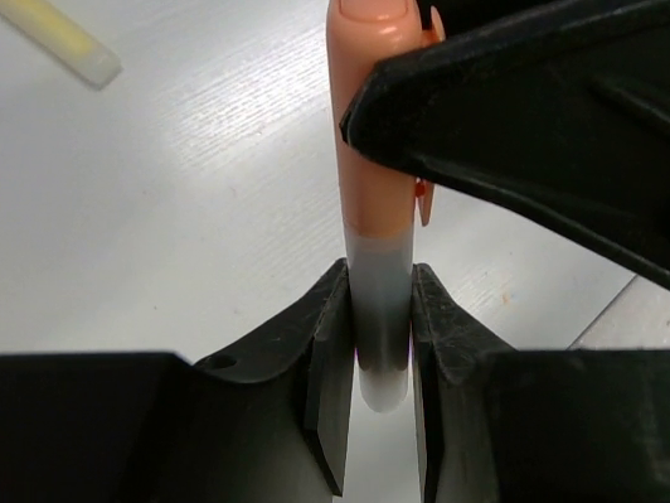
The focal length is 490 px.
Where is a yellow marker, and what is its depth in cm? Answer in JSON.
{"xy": [19, 4], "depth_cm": 29.3}
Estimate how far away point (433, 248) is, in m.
0.378
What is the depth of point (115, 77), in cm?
31.4
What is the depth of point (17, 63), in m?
0.296
